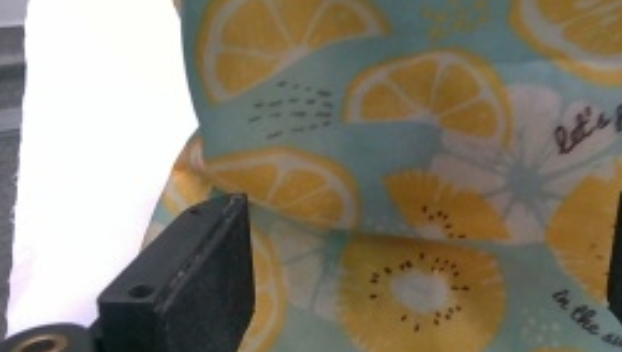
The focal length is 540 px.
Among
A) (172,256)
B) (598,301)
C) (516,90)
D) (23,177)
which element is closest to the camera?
(172,256)

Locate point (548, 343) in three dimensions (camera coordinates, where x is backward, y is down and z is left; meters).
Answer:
(-0.138, 0.046, -0.065)

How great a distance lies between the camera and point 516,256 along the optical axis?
0.437 feet

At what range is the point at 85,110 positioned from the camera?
300 mm

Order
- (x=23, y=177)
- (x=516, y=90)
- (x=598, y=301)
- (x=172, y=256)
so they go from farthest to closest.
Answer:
(x=23, y=177) > (x=598, y=301) > (x=516, y=90) > (x=172, y=256)

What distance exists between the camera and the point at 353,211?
13.6 centimetres

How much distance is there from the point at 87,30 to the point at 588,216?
33.3cm

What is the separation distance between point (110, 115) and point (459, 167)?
0.738ft

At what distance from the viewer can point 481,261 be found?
13.7cm

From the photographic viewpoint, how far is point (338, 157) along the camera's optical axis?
12.8 centimetres

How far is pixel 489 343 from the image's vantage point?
0.144 m

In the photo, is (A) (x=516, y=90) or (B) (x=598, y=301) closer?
(A) (x=516, y=90)

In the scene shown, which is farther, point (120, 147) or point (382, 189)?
point (120, 147)

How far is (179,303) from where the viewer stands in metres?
0.072

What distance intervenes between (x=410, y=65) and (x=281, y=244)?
64 millimetres

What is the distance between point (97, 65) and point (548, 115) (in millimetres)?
285

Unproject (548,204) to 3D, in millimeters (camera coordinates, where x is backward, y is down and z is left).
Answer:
(-123, 7, -57)

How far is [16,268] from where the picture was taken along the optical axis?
0.224 meters

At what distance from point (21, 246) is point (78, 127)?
7.8 centimetres

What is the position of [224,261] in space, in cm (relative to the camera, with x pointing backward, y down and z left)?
(-8.8, 1.4, 1.3)

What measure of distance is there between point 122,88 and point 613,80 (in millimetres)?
268

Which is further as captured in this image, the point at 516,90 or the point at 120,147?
the point at 120,147

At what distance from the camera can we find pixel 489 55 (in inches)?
4.31
